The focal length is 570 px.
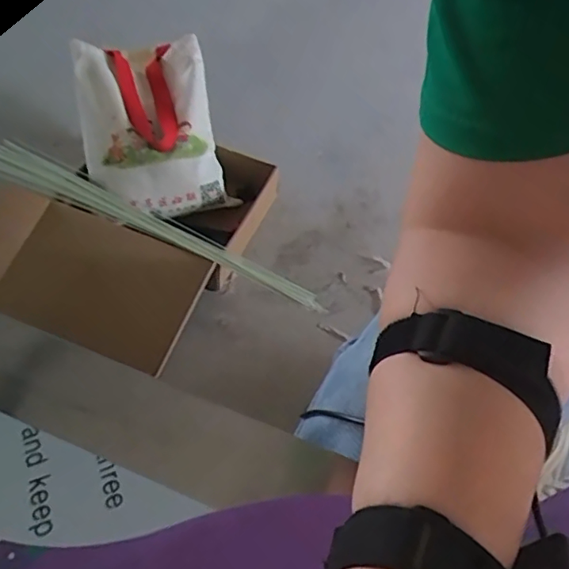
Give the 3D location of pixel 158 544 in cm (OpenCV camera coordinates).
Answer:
(-6.6, 13.6, 30.0)

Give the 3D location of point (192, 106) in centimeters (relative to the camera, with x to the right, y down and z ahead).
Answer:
(-16.2, -31.4, 100.9)

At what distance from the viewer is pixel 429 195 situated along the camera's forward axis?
301 mm

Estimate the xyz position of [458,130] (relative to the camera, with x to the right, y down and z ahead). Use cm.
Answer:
(8.2, -7.3, 26.9)

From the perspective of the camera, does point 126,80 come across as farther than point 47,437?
Yes

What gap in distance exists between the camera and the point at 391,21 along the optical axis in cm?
161.4

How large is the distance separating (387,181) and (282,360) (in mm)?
452

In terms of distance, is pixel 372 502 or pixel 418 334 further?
pixel 418 334

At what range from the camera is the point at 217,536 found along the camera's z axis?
300 mm

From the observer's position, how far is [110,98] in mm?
1062

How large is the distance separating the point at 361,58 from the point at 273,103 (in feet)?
1.330

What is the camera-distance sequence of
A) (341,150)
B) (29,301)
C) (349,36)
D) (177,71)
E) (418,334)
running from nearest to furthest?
(418,334)
(29,301)
(177,71)
(341,150)
(349,36)

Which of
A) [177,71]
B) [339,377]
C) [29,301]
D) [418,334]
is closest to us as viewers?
[418,334]

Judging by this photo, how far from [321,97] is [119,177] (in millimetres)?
616

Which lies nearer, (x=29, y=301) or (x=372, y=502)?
(x=372, y=502)

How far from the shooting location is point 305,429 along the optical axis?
0.413 metres

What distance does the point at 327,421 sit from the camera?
377 mm

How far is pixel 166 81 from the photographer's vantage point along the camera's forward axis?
1075 mm

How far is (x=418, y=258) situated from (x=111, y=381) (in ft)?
0.632

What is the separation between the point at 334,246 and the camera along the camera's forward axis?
105.9 cm

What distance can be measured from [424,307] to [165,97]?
887 millimetres

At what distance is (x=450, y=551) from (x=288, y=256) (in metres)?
0.843

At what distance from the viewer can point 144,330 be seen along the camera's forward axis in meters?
1.032
